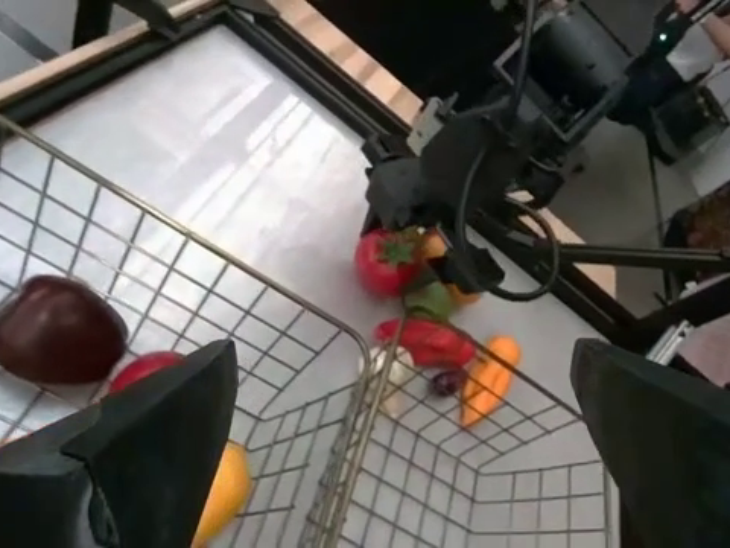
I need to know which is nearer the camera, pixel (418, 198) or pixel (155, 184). Pixel (418, 198).
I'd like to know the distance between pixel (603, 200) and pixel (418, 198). 3318mm.
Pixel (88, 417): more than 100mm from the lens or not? No.
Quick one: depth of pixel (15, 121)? 393mm.
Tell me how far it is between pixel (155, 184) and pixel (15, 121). 115mm.
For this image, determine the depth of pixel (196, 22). 577mm.
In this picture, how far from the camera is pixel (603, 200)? 3288mm.
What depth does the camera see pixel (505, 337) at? 569mm.
